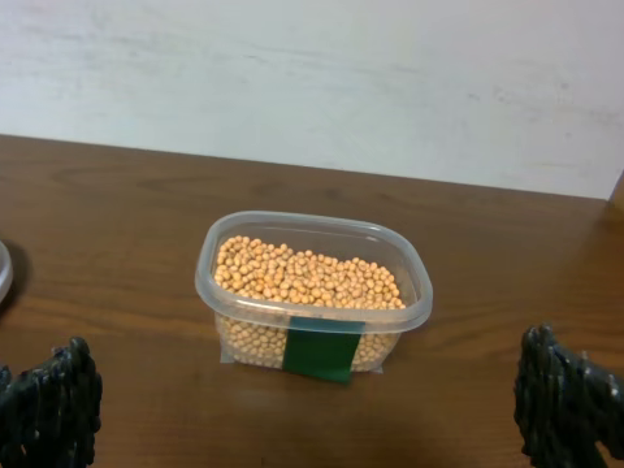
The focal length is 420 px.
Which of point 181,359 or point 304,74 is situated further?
point 304,74

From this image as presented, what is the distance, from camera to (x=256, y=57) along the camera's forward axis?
53.6cm

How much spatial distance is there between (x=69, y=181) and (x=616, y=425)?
1.773ft

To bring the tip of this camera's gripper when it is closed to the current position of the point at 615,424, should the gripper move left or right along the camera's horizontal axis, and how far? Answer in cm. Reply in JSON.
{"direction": "right", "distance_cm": 5.0}

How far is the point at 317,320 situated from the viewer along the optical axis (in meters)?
0.248

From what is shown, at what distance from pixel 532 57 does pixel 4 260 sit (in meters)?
0.631

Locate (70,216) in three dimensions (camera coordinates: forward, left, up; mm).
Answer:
(423, 248, 18)

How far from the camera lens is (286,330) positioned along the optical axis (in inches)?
10.22

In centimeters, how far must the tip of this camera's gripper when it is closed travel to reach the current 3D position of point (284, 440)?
18.4

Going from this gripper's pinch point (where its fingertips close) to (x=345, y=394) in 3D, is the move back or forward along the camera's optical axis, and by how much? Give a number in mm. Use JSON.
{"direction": "forward", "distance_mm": 194}

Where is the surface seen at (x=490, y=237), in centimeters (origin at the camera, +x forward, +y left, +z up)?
(51.4, -21.5, -0.4)

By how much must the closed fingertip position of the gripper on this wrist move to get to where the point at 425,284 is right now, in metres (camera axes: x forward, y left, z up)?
(0.197, -0.081, 0.000)

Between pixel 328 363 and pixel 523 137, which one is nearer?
pixel 328 363

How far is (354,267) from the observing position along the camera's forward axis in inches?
12.95

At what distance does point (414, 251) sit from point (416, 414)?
0.378ft

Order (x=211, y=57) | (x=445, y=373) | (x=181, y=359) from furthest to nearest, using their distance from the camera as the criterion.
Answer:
(x=211, y=57)
(x=445, y=373)
(x=181, y=359)

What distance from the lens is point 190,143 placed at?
58.9 cm

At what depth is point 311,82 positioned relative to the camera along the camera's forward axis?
0.556m

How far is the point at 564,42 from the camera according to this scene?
55.0cm

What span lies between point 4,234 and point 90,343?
0.581 ft

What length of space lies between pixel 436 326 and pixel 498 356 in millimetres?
52

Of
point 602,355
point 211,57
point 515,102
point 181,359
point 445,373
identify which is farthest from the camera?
point 515,102

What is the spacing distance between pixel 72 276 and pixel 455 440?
0.319 metres

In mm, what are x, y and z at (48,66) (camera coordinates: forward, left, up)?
(524, 337, 214)

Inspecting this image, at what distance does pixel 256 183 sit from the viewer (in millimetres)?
544

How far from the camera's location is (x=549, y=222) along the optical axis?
56.9 cm
